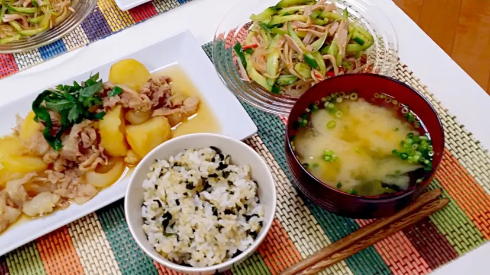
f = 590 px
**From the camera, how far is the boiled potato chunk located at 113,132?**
51.0 cm or so.

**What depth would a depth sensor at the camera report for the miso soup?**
It's about 46.8 cm away.

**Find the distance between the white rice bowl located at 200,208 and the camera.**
The camera is 45.0 cm from the white rice bowl located at 200,208.

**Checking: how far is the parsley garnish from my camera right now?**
The depth is 50.4 cm.

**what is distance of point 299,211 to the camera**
Maybe 49.6 cm.

